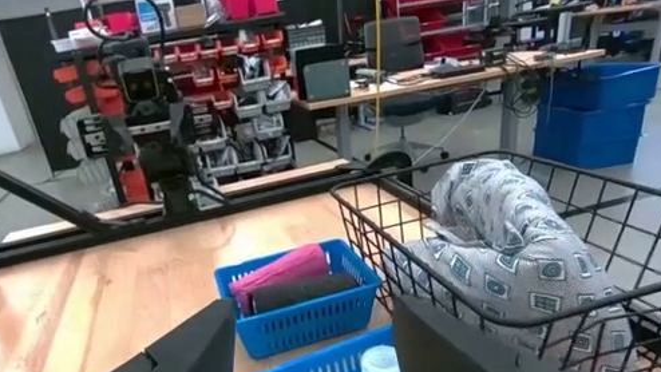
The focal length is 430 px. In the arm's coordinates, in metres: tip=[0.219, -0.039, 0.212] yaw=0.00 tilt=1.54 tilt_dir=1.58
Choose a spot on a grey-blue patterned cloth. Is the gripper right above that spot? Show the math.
Grey-blue patterned cloth: at (505, 249)
Going straight down, the gripper lands: below the picture
Offset right in the picture ≈ 0.138 m
Offset up in the picture ≈ 0.182 m
Picture right, in the arm's axes = (cos(yaw), sin(yaw)) = (cos(0.00), sin(0.00)) = (1.000, 0.000)
Picture up, in the arm's axes = (-sin(yaw), cos(yaw)) = (0.000, 1.000)
Move = offset right × picture right + offset up × picture up = 0.138 × (1.000, 0.000) + 0.182 × (0.000, 1.000) = (0.138, 0.182) m
Target = tip + move = (0.219, -0.039) + (0.138, 0.182) = (0.357, 0.143) m
Length of the move = √(0.138² + 0.182²) = 0.228 m
Lined up (within 0.02 m)? 0.228 ≥ 0.02, so no
